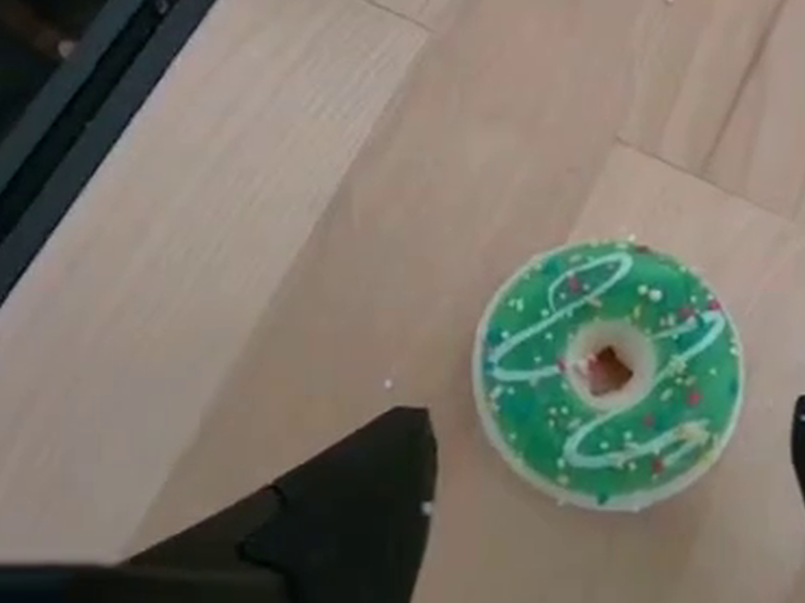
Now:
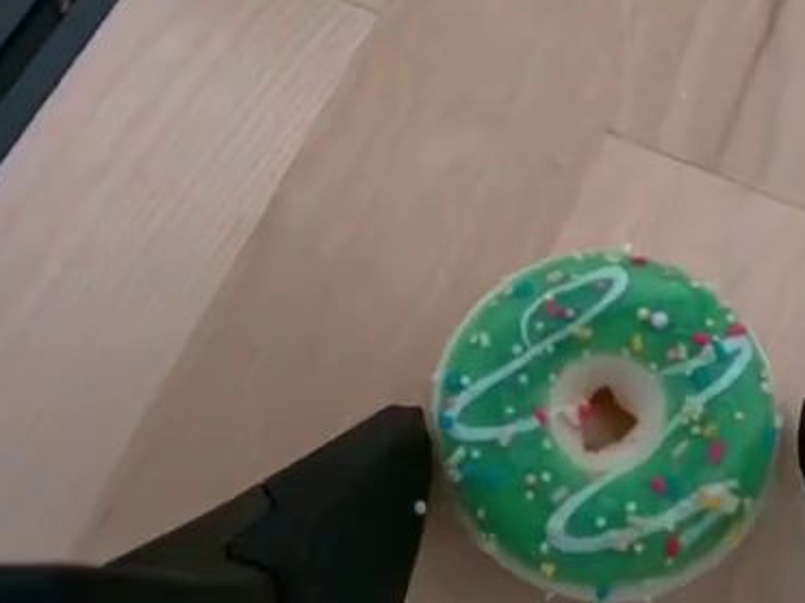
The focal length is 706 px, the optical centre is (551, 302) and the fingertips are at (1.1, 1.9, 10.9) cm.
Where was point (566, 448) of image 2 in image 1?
[578, 390]
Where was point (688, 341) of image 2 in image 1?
[676, 313]
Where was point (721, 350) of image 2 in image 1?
[701, 320]
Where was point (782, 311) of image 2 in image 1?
[751, 293]
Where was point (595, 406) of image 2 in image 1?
[601, 361]
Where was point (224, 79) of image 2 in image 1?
[300, 80]
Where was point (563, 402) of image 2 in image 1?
[577, 356]
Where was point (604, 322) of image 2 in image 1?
[612, 295]
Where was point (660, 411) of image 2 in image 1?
[651, 365]
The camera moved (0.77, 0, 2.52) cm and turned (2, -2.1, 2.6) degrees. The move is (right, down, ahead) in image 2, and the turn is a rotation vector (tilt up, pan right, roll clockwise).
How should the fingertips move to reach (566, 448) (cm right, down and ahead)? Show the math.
Match in image 1: (578, 390)
Lens distortion: small
Corrected for the turn = (578, 390) rotated by (-2, 2.1, -2.6) degrees = (609, 413)
Disparity in x = 609 - 566 = 43 px
Pixels from centre = 609 - 551 = 58 px
Depth = (focal length · move right - pixels from centre · move ahead) / disparity = (706 · 0.77 - 58 · 2.52) / 43 = (543.62 - 146.16) / 43 = 397.46 / 43 = 9.2 cm
Right of the camera = (x - centre x) · depth / focal length = (566 - 551) · 9.2 / 706 = 0.2 cm
Down from the camera = (y - centre y) · depth / focal length = (448 - 302) · 9.2 / 706 = 1.9 cm
Offset = (right, down, depth) - fingertips = (0.2, 1.9, 9.2) - (1.1, 1.9, 10.9) = (-0.9, 0.0, -1.7) cm
Is that point where the fingertips would close? yes
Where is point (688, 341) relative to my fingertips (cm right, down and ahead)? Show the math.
Match in image 1: (676, 313)
Lens distortion: small
Corrected for the turn = (676, 313) rotated by (-2, 2.1, -2.6) degrees = (704, 332)
Disparity in x = 704 - 688 = 16 px
Pixels from centre = 704 - 551 = 153 px
Depth = (focal length · move right - pixels from centre · move ahead) / disparity = (706 · 0.77 - 153 · 2.52) / 16 = (543.62 - 385.56) / 16 = 158.06 / 16 = 9.9 cm
Right of the camera = (x - centre x) · depth / focal length = (688 - 551) · 9.9 / 706 = 1.9 cm
Down from the camera = (y - centre y) · depth / focal length = (341 - 302) · 9.9 / 706 = 0.5 cm
Offset = (right, down, depth) - fingertips = (1.9, 0.5, 9.9) - (1.1, 1.9, 10.9) = (0.8, -1.4, -1.0) cm
Is that point where the fingertips would close? maybe
